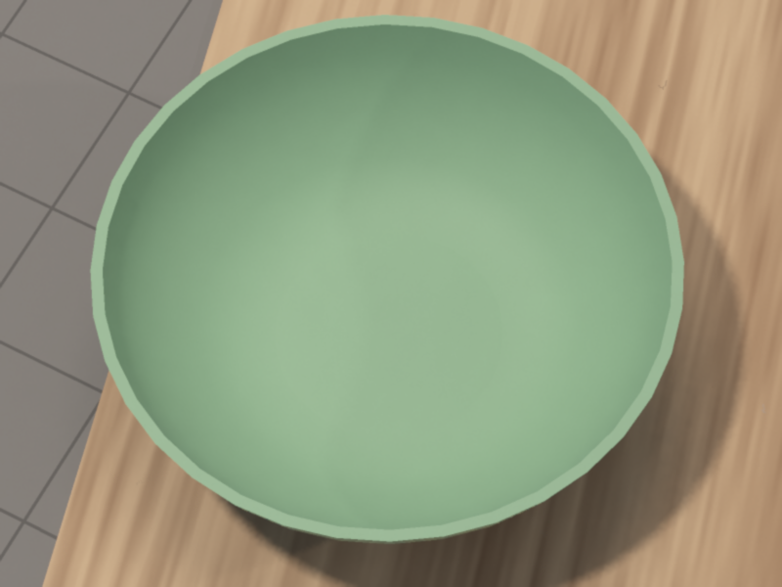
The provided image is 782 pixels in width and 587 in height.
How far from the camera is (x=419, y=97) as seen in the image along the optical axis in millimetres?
804

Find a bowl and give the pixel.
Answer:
(387, 278)

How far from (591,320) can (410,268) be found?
0.172 feet

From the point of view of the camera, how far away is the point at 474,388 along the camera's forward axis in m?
0.785

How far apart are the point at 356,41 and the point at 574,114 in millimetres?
61

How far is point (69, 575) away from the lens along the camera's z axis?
2.516 ft

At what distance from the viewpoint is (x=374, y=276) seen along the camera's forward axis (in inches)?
31.52

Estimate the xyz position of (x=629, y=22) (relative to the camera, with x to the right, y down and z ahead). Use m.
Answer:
(0.067, -0.076, 0.841)

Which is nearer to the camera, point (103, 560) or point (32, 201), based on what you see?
point (103, 560)

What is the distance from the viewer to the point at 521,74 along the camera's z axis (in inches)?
31.18

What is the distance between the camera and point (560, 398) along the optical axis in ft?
2.548

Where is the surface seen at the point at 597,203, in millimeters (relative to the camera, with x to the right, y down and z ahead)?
(54, -23, 789)

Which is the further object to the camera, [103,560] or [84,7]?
[84,7]

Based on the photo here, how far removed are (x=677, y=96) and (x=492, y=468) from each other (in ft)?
0.420

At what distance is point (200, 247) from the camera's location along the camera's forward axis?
79.4cm

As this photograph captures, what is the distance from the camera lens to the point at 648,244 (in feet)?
2.535
